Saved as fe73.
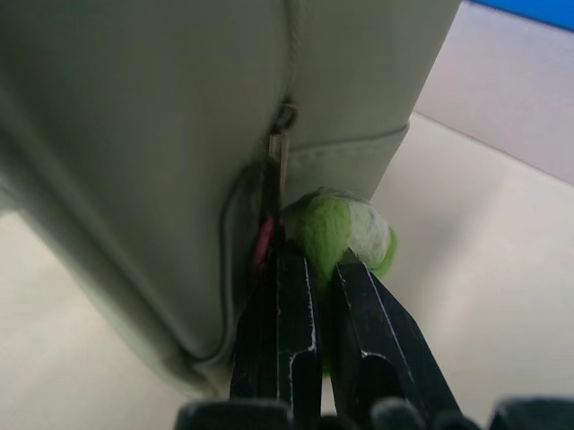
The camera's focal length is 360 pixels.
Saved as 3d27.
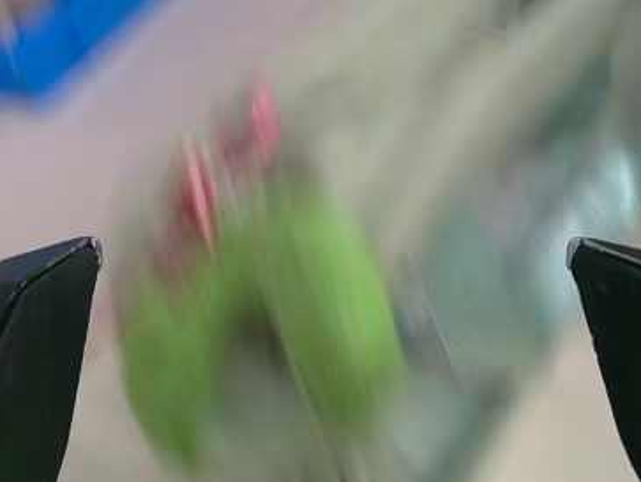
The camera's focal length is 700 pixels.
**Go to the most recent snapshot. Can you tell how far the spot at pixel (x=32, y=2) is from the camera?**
52.9cm.

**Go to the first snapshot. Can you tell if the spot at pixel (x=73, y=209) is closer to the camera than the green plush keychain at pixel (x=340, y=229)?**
Yes.

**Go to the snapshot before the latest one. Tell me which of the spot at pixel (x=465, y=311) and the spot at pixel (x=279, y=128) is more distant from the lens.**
The spot at pixel (x=465, y=311).

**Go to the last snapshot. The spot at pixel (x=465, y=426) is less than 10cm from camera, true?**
No.

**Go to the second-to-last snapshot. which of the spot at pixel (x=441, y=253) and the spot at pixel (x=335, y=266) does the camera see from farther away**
The spot at pixel (x=441, y=253).

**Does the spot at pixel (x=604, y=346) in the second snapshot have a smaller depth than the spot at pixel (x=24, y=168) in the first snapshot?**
No.

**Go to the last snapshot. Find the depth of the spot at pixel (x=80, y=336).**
9.5cm.

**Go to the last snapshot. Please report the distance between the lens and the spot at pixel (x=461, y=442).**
23.9cm.

